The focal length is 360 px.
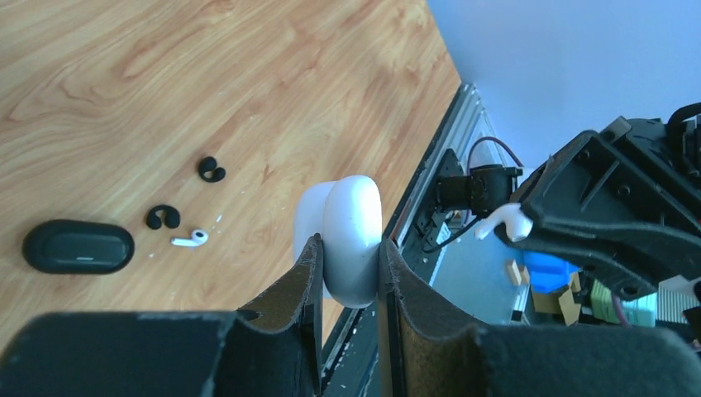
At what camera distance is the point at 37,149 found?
0.851 feet

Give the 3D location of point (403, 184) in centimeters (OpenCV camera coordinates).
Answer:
(7.8, -3.0, 59.9)

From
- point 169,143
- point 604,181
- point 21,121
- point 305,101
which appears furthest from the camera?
point 305,101

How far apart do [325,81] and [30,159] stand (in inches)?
12.65

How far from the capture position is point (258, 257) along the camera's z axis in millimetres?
390

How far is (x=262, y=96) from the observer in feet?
1.32

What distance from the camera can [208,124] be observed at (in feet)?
1.17

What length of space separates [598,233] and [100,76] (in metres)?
0.37

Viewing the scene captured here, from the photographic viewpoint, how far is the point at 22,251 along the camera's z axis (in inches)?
9.49

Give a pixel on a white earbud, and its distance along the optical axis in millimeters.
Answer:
[518,223], 177 millimeters

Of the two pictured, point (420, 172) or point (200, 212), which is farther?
point (420, 172)

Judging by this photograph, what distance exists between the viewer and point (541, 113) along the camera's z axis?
0.80m

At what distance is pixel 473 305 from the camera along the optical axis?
759 millimetres

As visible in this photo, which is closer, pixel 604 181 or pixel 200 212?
pixel 604 181

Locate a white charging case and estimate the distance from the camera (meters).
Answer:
(351, 226), 0.131 meters

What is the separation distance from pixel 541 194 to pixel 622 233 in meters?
0.05

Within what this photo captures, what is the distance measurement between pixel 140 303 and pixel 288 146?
0.22 meters

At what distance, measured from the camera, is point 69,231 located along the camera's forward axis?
253 millimetres

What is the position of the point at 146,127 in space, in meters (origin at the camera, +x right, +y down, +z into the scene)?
(-0.186, -0.066, 0.314)

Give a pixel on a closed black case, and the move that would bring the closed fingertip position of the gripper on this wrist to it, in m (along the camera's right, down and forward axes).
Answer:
[78, 246], offset (-0.200, 0.015, 0.106)
